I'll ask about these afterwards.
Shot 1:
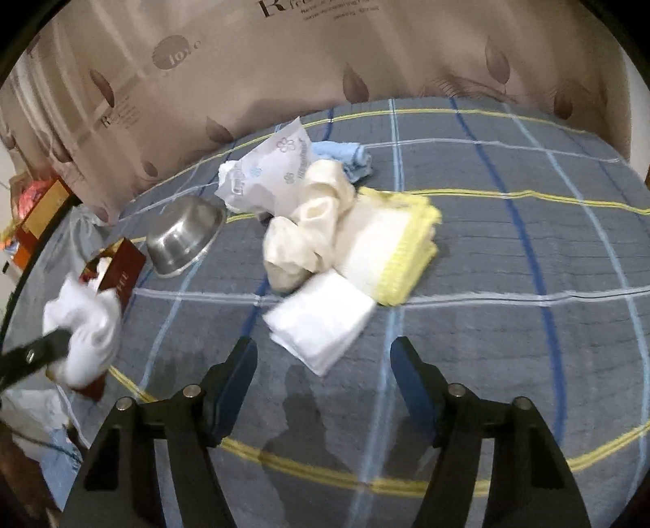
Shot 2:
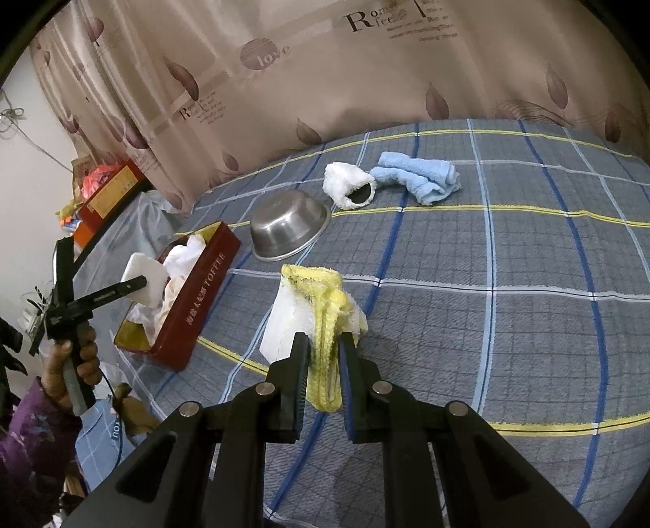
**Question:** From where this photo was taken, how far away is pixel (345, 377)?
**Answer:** 87 mm

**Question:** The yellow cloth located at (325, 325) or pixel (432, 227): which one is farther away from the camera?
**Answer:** pixel (432, 227)

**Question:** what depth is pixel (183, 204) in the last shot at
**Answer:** 754 mm

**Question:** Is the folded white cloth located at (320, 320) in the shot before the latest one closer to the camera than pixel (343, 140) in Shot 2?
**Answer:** yes

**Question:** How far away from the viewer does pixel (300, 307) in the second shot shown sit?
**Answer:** 134 mm

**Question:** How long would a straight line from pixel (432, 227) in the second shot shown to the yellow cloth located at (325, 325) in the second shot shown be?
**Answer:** 186 mm

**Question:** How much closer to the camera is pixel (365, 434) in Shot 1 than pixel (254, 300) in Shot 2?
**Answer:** 174 mm

